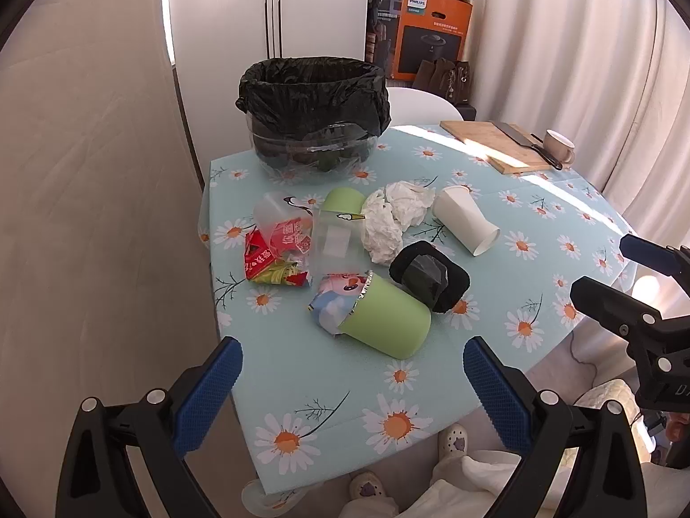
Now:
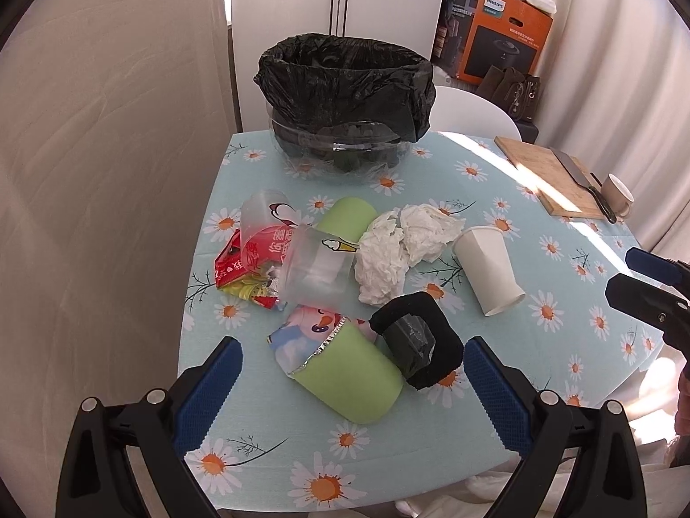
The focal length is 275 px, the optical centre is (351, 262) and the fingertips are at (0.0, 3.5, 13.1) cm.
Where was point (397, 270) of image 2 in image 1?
[396, 231]
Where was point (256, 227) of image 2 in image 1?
[275, 221]
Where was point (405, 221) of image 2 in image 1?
[390, 196]
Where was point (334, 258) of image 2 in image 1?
[342, 236]
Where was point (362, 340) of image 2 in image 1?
[389, 286]
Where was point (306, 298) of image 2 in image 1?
[330, 269]
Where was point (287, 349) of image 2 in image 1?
[330, 309]
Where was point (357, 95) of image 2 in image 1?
[334, 102]
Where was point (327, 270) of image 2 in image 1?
[338, 247]
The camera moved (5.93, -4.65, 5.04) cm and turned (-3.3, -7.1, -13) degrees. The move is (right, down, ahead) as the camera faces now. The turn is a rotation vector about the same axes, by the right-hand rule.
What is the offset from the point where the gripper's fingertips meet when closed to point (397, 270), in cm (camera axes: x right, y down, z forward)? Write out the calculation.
Match in image 1: (396, 231)
Lens distortion: small
With the camera's turn undone = (396, 231) rotated by (3.3, 7.1, 13) degrees = (440, 229)
Shift in x = 440 - 397 = 43 px
Pixels from centre = 440 - 351 = 89 px
Depth = (focal length * move right - pixels from centre * move ahead) / shift = (275 * 5.93 - 89 * 5.04) / 43 = (1630.75 - 448.56) / 43 = 1182.19 / 43 = 27.5 cm
Right of the camera = (x - centre x) * depth / focal length = (397 - 351) * 27.5 / 275 = 4.6 cm
Down from the camera = (y - centre y) * depth / focal length = (270 - 262) * 27.5 / 275 = 0.8 cm
From the fingertips = (right, down, depth) - fingertips = (4.6, 0.8, 27.5) - (0.0, 3.5, 13.1) = (4.6, -2.7, 14.4) cm
Between the fingers? no
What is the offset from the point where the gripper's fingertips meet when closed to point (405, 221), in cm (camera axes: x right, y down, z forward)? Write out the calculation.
Match in image 1: (390, 196)
Lens distortion: small
With the camera's turn undone = (390, 196) rotated by (3.3, 7.1, 13) degrees = (443, 192)
Shift in x = 443 - 405 = 38 px
Pixels from centre = 443 - 351 = 92 px
Depth = (focal length * move right - pixels from centre * move ahead) / shift = (275 * 5.93 - 92 * 5.04) / 38 = (1630.75 - 463.68) / 38 = 1167.07 / 38 = 30.7 cm
Right of the camera ~ 6.2 cm
Down from the camera ~ -4.7 cm
From the fingertips = (right, down, depth) - fingertips = (6.2, -4.7, 30.7) - (0.0, 3.5, 13.1) = (6.2, -8.2, 17.6) cm
Between the fingers? no
